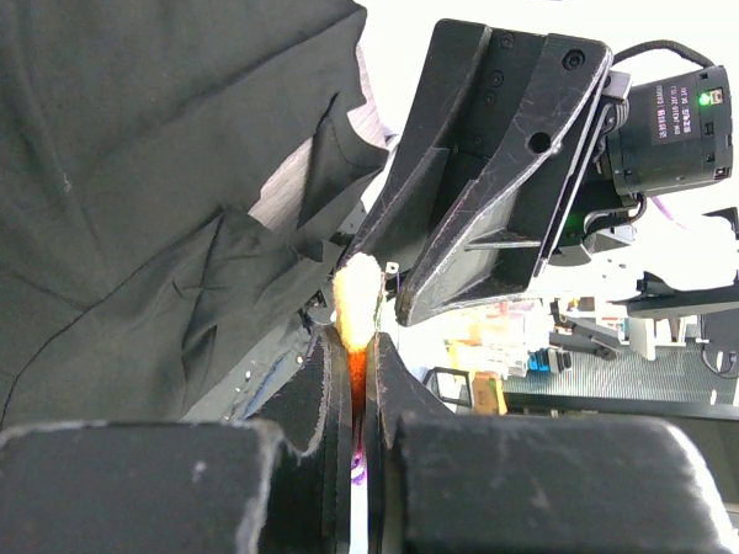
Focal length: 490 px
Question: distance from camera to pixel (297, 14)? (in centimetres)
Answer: 50.5 cm.

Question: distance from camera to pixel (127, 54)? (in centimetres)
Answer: 30.7 cm.

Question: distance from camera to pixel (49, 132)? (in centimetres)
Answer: 25.6 cm.

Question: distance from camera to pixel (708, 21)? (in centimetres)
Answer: 55.8 cm.

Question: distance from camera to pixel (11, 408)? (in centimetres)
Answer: 23.3 cm.

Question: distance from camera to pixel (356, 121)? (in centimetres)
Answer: 63.4 cm.

